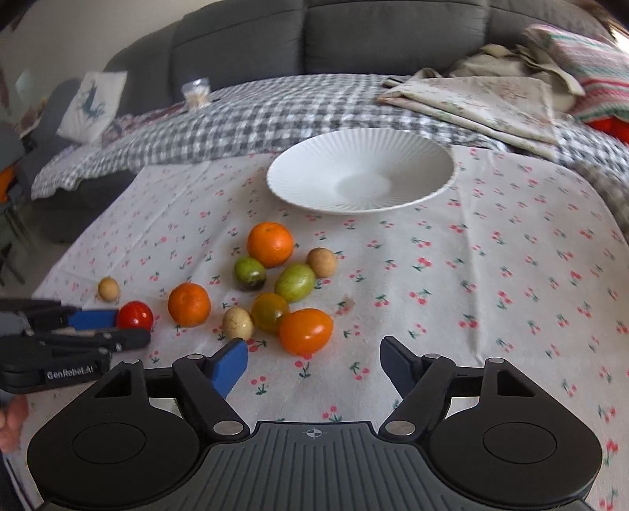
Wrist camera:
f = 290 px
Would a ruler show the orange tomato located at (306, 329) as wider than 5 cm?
No.
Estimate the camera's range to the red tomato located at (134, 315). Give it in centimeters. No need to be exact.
22 cm.
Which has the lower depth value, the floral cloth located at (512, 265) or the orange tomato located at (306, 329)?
The orange tomato.
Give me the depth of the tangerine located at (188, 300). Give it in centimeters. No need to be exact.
22 cm.
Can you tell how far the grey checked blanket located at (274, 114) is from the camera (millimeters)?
464 mm.
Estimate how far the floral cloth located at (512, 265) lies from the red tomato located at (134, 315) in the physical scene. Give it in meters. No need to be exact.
0.35 m.
